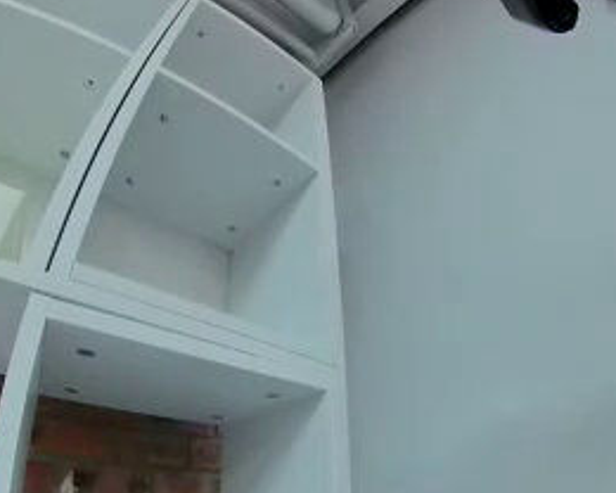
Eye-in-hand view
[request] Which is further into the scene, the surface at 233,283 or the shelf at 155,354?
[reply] The surface at 233,283.
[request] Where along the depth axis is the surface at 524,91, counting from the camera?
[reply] ~90.6 centimetres.
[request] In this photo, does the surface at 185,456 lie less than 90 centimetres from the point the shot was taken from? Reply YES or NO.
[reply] YES.
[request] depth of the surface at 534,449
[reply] ~48.8 centimetres.
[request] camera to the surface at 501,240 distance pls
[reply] ~75.2 centimetres.
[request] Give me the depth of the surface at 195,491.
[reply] ~46.2 centimetres.
